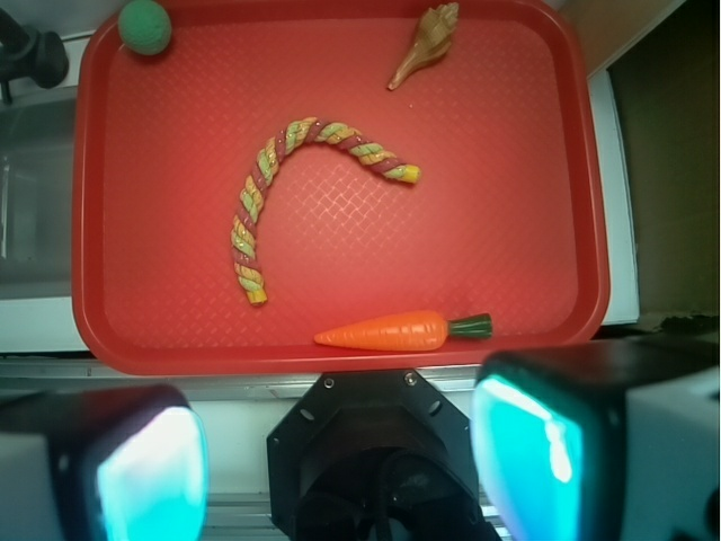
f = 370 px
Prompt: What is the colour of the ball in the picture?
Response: The ball is green.

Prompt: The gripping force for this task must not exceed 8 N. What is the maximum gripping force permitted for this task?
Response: 8 N

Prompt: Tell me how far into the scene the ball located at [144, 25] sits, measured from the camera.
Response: 27.5 cm

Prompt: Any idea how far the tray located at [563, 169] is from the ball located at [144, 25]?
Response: 35.6 cm

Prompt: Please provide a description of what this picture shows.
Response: The picture shows a red tray holding a green ball, a seashell, a twisted multicoloured rope-like object and a carrot, with parts of a gripper visible along the bottom edge.

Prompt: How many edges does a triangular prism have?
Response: Nine edges

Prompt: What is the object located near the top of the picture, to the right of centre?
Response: A seashell

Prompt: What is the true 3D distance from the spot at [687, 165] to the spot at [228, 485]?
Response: 42.0 cm

